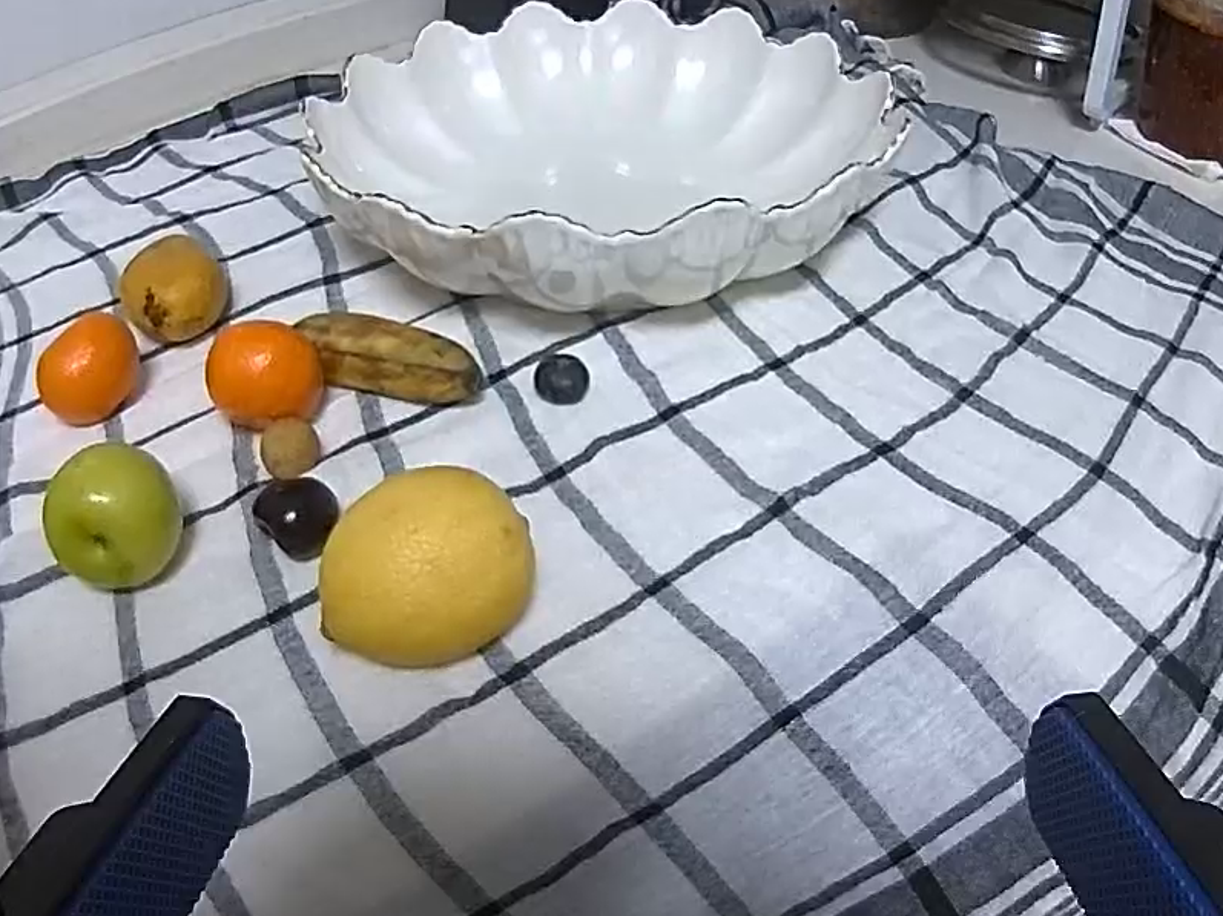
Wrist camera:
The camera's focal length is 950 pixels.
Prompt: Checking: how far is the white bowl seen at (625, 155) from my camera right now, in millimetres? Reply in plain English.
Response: Seen from the camera, the white bowl seen at (625, 155) lies at a depth of 511 millimetres.

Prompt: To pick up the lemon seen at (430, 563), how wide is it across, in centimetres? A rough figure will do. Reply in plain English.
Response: The real-world width of the lemon seen at (430, 563) is close to 6 centimetres.

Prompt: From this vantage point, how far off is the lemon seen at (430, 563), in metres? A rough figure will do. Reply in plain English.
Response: The camera sees the lemon seen at (430, 563) at a depth of 0.25 metres.

